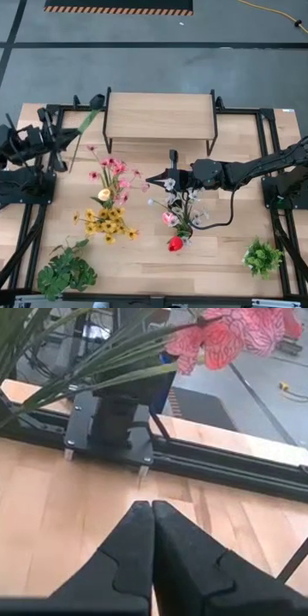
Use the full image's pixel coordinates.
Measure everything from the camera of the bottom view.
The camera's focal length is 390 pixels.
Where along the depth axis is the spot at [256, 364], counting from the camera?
approx. 437.0cm
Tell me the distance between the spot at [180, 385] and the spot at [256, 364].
approx. 151.4cm
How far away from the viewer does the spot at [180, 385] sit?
approx. 323.6cm
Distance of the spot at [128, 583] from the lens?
approx. 6.3cm
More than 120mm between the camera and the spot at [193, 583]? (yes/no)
no
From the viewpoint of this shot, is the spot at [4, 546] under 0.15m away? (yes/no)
no
